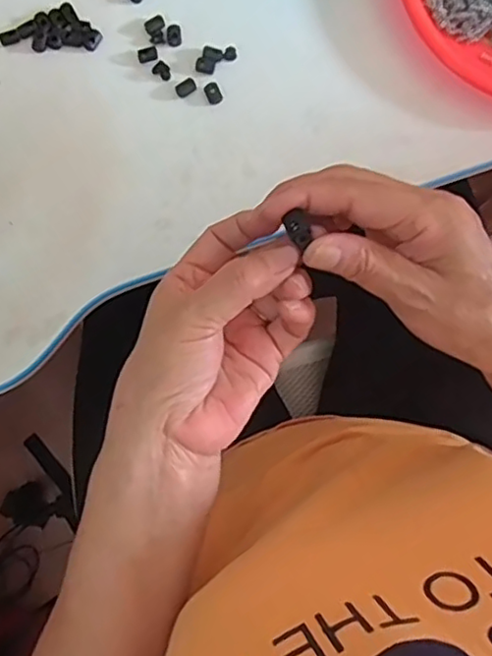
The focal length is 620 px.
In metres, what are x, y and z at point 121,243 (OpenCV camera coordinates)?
(-0.092, -0.063, 0.442)

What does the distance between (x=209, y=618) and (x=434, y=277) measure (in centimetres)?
17.6

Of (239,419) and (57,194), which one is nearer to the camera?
(239,419)

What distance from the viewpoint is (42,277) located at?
0.429 metres

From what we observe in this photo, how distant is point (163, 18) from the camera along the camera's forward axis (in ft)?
1.504

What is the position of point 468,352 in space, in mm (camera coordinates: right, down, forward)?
(102, 10, 301)

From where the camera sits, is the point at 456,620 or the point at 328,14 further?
the point at 328,14

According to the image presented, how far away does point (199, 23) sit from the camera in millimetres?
460

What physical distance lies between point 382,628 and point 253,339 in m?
0.140

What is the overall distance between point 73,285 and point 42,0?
0.763 ft

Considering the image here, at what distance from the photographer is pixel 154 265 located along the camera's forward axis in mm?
443

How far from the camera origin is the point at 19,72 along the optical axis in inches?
17.53

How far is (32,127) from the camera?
445 millimetres

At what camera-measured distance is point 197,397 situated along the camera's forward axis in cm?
28.5

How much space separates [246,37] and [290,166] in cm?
10.7

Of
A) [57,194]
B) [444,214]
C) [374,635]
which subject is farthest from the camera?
[57,194]

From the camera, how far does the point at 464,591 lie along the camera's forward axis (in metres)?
0.238

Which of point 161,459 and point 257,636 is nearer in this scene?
point 257,636

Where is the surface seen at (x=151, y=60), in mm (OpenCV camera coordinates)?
(-73, -205, 454)

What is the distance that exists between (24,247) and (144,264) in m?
0.088

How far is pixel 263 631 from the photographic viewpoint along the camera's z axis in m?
0.242

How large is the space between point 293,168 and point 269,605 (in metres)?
0.307

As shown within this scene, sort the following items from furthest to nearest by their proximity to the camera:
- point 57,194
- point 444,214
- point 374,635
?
point 57,194 → point 444,214 → point 374,635
